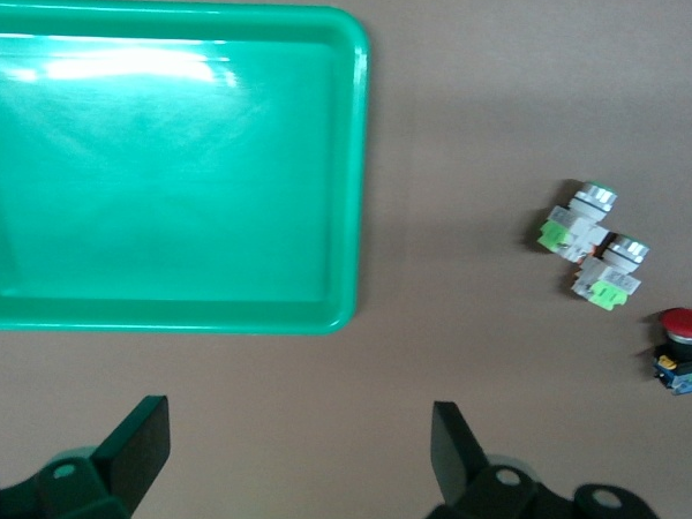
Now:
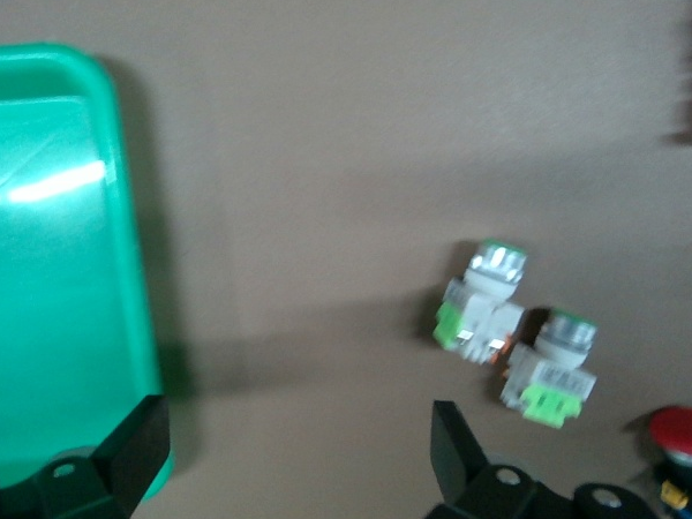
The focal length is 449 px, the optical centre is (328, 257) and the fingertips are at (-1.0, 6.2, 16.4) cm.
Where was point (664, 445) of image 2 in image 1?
[668, 332]
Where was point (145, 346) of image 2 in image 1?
[354, 226]
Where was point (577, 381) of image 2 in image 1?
[629, 281]
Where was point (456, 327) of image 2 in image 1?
[562, 237]
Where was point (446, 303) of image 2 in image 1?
[552, 221]
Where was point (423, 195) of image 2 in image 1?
[551, 145]
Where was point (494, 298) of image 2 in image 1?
[592, 220]
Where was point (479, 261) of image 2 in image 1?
[583, 194]
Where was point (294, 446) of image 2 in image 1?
[427, 308]
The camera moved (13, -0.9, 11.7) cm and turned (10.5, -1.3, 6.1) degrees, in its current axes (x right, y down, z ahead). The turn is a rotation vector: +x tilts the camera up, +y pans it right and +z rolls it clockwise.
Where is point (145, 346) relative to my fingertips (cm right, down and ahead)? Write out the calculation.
In image 1: (354, 226)
Lens distortion: small
Without the rotation = (354, 226) rotated by (-10.5, 1.3, -6.1) degrees = (365, 305)
Shift in x = 365 - 145 = 220 px
Pixels from centre = 365 - 328 = 37 px
Depth = (focal length * move right - pixels from centre * move ahead) / shift = (449 * 13 - 37 * 11.7) / 220 = (5837 - 432.9) / 220 = 5404.1 / 220 = 24.6 cm
Right of the camera = (x - centre x) * depth / focal length = (145 - 328) * 24.6 / 449 = -10.0 cm
Down from the camera = (y - centre y) * depth / focal length = (346 - 257) * 24.6 / 449 = 4.9 cm
Offset = (right, down, depth) - fingertips = (-10.0, 4.9, 24.6) - (-1.0, 6.2, 16.4) = (-9.0, -1.3, 8.2) cm
Between the fingers? no
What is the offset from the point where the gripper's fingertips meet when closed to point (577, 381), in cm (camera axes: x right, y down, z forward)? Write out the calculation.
In image 1: (629, 281)
Lens distortion: small
Without the rotation = (629, 281) rotated by (-10.5, 1.3, -6.1) degrees = (656, 332)
Shift in x = 656 - 577 = 79 px
Pixels from centre = 656 - 328 = 328 px
Depth = (focal length * move right - pixels from centre * move ahead) / shift = (449 * 13 - 328 * 11.7) / 79 = (5837 - 3837.6) / 79 = 1999.4 / 79 = 25.3 cm
Right of the camera ~ 14.2 cm
Down from the camera ~ 7.1 cm
Offset = (right, down, depth) - fingertips = (14.2, 7.1, 25.3) - (-1.0, 6.2, 16.4) = (15.2, 0.9, 8.9) cm
Between the fingers? no
